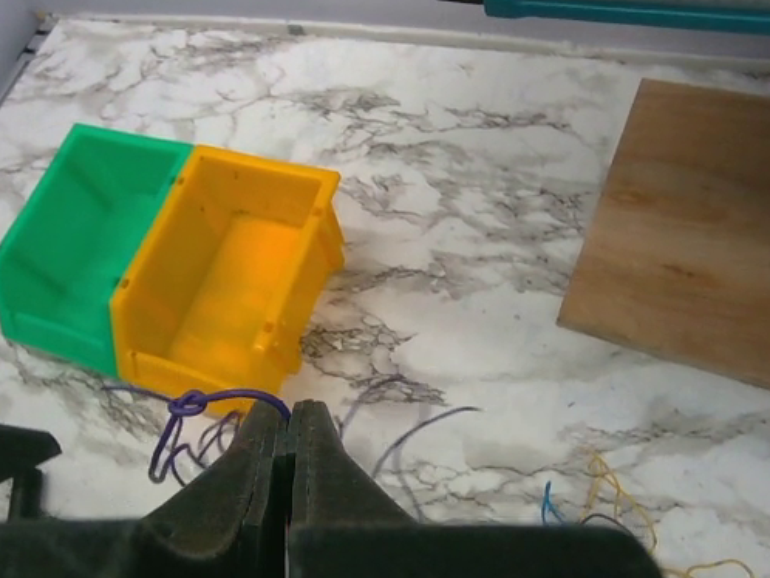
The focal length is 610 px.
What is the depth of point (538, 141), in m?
0.487
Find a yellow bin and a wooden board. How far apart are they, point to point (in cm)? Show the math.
Yellow bin: at (218, 289), depth ≈ 49.2 cm
Wooden board: at (693, 261), depth ≈ 40.5 cm
Offset in the image plane ≈ 33.4 cm
Depth offset = 49.2 - 40.5 = 8.7 cm
Straight-line distance = sqrt(offset in the image plane^2 + depth offset^2) = sqrt(33.4^2 + 8.7^2) = 34.5 cm
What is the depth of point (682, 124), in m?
0.449
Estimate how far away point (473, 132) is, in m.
0.505
